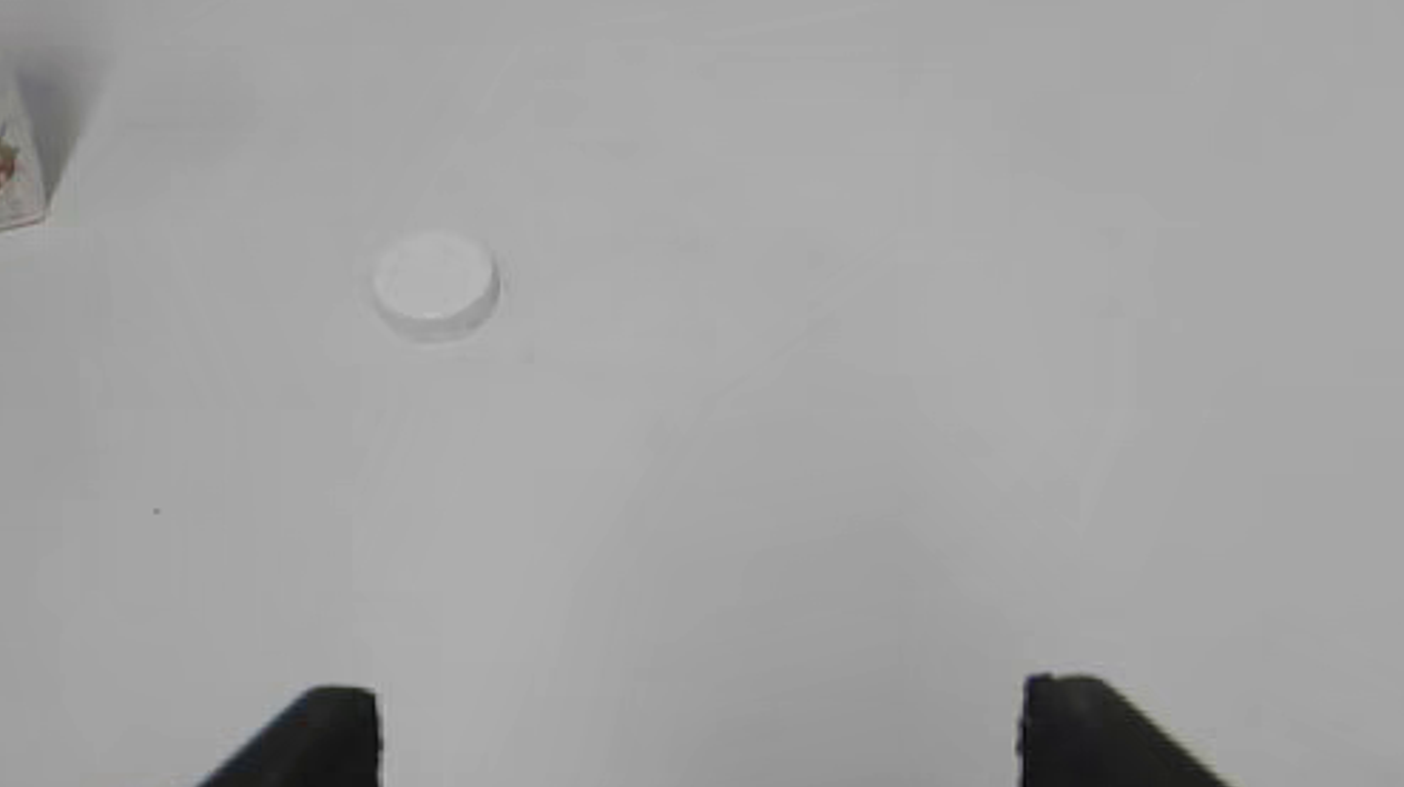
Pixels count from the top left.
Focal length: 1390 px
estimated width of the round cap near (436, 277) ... 40mm
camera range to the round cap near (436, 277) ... 452mm
